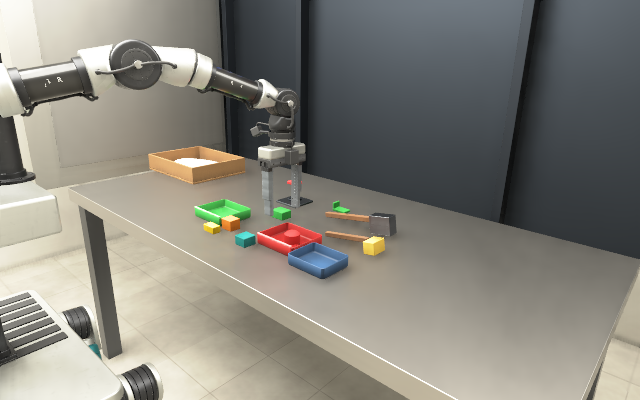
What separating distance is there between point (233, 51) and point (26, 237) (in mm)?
1563

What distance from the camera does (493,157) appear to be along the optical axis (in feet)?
4.73

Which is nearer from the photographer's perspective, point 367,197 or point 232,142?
point 367,197

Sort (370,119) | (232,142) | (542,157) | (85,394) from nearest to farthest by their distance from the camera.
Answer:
(85,394) → (542,157) → (370,119) → (232,142)

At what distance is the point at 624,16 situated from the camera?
113.3 centimetres

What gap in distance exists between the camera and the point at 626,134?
118.7 cm

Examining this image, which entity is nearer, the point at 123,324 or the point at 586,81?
the point at 586,81

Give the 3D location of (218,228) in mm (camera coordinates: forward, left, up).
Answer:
(1252, 292, -82)

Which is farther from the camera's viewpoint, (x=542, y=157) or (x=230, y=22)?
(x=230, y=22)

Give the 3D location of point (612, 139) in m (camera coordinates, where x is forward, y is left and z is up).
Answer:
(1.211, -0.815, 0.169)

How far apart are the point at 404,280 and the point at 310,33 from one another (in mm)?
1242

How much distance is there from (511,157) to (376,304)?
739 millimetres

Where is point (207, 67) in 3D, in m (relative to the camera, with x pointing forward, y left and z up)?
(0.930, 0.241, 0.284)

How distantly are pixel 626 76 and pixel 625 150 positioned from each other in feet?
0.65

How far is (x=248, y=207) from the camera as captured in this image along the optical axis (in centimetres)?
146.9

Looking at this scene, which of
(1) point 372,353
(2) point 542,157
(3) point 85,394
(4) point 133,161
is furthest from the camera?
(4) point 133,161

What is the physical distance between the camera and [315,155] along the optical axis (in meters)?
1.98

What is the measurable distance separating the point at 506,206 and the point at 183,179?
3.956 ft

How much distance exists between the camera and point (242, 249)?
1.15m

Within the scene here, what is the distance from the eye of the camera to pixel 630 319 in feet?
6.54

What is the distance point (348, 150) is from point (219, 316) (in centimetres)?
105.3

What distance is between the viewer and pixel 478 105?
1437 mm

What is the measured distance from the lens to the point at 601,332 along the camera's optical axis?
32.84 inches
